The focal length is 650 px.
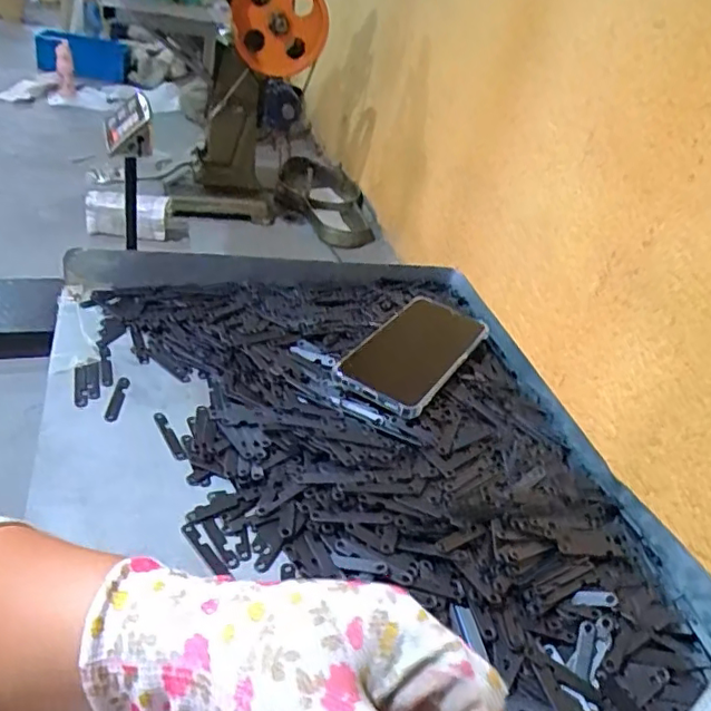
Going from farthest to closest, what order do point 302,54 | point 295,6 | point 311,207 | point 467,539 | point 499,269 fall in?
point 311,207
point 302,54
point 295,6
point 499,269
point 467,539

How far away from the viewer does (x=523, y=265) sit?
5.581ft

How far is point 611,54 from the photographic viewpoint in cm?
148.4

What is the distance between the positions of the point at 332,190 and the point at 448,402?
2.413m

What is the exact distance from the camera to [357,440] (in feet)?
1.518

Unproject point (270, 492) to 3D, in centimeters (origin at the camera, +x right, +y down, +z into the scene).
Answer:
(-5.6, 9.0, 42.6)

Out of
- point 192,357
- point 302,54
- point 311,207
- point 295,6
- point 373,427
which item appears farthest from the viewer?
point 311,207

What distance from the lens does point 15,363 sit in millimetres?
1715

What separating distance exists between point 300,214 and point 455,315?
228.2cm

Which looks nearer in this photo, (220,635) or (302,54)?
(220,635)

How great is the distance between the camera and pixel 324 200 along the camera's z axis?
2.825 m

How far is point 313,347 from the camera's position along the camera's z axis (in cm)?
55.7

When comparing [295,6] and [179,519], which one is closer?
[179,519]

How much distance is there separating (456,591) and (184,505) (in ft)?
0.579

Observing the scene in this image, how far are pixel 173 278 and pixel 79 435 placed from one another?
227 millimetres

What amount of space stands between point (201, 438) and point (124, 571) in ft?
0.755

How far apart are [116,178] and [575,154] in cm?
164.3

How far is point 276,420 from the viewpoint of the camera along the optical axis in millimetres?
480

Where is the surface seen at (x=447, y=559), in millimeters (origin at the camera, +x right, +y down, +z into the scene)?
(56, 124, 390)

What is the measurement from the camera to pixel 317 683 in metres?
0.205

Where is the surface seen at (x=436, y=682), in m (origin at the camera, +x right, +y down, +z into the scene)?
(0.028, 0.112, 0.221)

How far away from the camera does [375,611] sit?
227 mm

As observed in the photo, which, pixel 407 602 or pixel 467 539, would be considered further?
pixel 467 539
